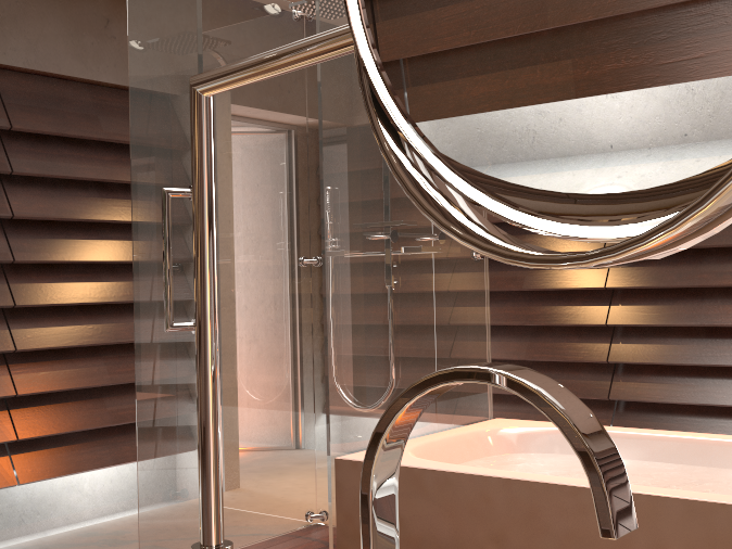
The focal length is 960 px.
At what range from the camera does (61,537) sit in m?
4.03

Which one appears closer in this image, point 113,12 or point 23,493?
point 23,493

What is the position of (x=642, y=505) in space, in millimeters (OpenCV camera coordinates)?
(648, 541, 2231)

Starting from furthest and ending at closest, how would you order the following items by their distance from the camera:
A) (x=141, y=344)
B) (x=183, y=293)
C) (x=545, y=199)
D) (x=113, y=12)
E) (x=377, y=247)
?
(x=113, y=12)
(x=141, y=344)
(x=377, y=247)
(x=183, y=293)
(x=545, y=199)

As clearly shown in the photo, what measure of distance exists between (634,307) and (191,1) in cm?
297

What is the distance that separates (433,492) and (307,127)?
1.97 meters

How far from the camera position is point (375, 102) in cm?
35

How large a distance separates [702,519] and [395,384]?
3.88 feet

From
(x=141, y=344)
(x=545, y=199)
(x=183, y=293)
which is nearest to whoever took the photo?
(x=545, y=199)

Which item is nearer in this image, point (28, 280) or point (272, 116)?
point (272, 116)

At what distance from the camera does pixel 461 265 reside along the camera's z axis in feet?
11.2

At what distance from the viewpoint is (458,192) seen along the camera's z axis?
0.34 meters

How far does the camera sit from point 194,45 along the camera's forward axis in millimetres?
2653

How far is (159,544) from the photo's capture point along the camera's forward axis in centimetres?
313

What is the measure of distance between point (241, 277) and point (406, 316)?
0.90m

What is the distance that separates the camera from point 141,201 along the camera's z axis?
3267 millimetres

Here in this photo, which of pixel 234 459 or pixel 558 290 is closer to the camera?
pixel 234 459

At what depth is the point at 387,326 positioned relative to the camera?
3073mm

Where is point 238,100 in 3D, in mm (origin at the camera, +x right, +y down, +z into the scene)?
(-499, -685, 3809)

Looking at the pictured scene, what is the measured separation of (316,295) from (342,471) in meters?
1.36

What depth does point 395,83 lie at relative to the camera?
0.34 meters

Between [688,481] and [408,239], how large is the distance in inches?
45.2

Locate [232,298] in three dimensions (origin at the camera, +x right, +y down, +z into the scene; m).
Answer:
(-0.51, 0.09, 3.76)
